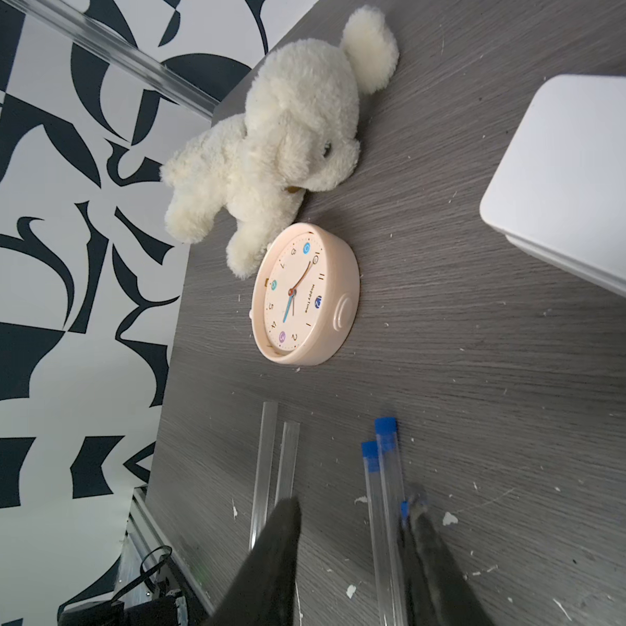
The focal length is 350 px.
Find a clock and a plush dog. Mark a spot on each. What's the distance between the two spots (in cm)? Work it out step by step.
Clock: at (307, 285), depth ≈ 30.8 cm
Plush dog: at (279, 151), depth ≈ 27.4 cm
Offset across the image ≈ 9.7 cm
Depth offset = 30.8 - 27.4 = 3.4 cm
Distance = √(offset across the image² + depth offset²) = √(9.7² + 3.4²) = 10.3 cm
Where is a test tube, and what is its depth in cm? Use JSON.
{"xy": [370, 448], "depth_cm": 25.0}
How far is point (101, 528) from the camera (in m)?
0.608
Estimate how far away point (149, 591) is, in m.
0.425
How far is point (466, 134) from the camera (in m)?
0.251
